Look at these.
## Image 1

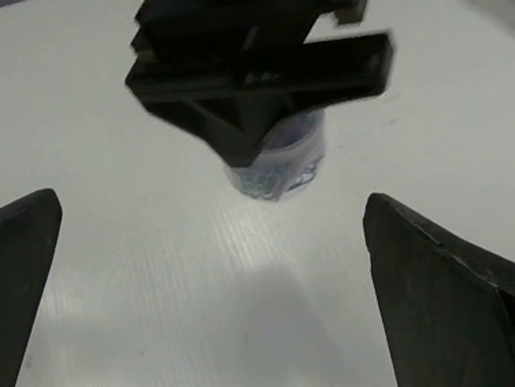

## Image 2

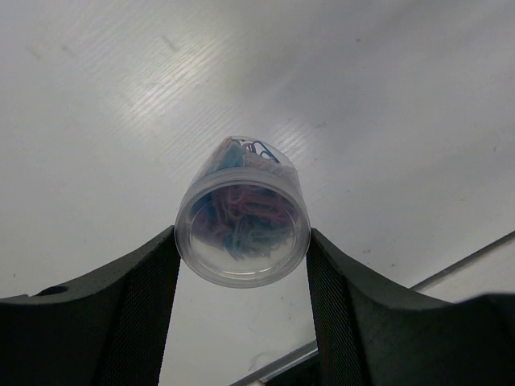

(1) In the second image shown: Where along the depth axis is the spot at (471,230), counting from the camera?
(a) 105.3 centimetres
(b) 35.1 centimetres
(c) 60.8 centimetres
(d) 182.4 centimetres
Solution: b
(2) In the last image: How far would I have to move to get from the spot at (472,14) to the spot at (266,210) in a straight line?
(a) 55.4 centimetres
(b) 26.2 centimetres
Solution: b
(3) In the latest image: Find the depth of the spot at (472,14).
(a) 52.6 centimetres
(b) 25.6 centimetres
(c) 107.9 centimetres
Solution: b
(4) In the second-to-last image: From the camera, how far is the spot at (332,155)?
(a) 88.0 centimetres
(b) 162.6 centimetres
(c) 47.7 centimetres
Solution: c
